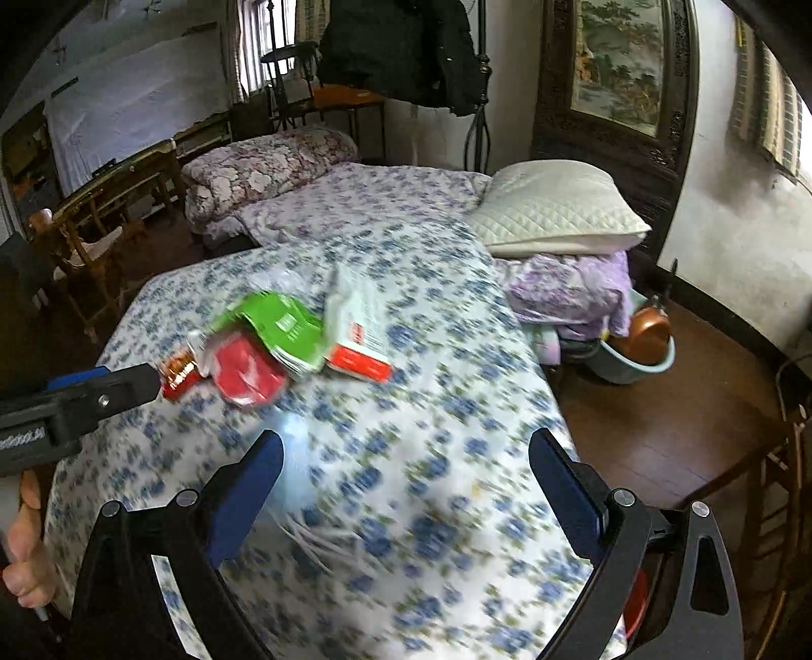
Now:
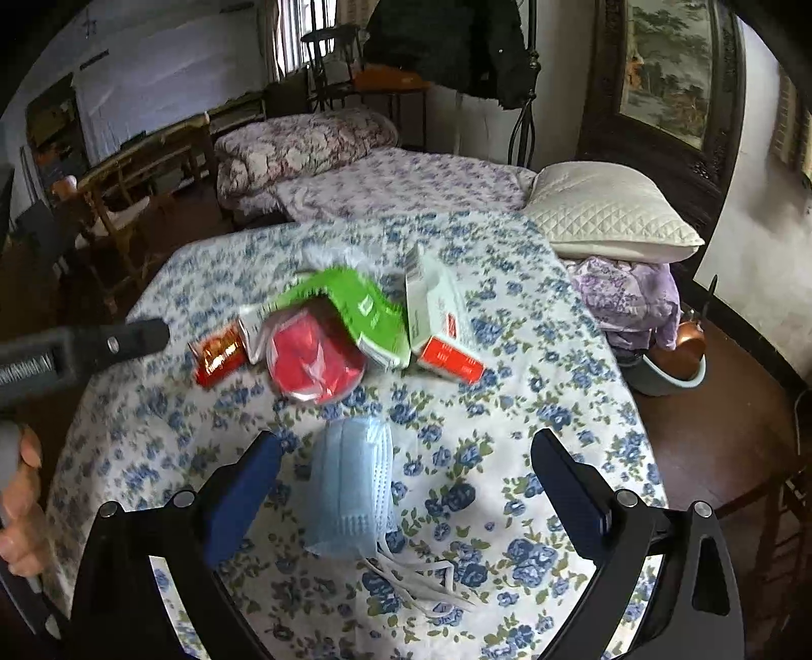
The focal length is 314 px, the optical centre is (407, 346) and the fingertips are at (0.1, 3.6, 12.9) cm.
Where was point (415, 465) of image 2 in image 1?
[332, 454]
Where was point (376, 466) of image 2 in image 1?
[295, 455]
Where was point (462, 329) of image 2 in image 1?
[370, 336]
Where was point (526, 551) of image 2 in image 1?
[428, 527]
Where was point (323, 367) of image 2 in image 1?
[255, 376]
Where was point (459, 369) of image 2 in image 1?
[367, 371]
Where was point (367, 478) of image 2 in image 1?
[288, 465]
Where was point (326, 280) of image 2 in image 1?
[246, 306]
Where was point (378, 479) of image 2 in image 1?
[297, 465]
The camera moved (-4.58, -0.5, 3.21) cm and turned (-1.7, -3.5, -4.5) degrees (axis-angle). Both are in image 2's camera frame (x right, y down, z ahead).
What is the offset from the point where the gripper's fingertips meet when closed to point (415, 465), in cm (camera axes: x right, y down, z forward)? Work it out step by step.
Same point in image 1: (332, 454)
Lens distortion: too large to triangulate
Depth by eye ~ 16.0 cm
Right of the camera ~ 0.5 cm
Down from the camera ~ 6.4 cm
From the fingertips = (right, down, depth) - fingertips = (0.5, 6.4, 16.0) - (0.1, 3.6, 12.9) = (0.4, 2.8, 3.1) cm
Would the fingertips close on that exact spot? no
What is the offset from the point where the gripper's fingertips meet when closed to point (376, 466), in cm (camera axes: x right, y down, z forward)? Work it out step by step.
Same point in image 1: (295, 455)
Lens distortion: too large to triangulate
Depth by eye ~ 13.2 cm
Right of the camera ~ -1.3 cm
Down from the camera ~ 5.3 cm
From the fingertips = (right, down, depth) - fingertips = (-1.3, 5.3, 13.2) - (0.1, 3.6, 12.9) = (-1.4, 1.7, 0.3) cm
Would the fingertips close on that exact spot? maybe
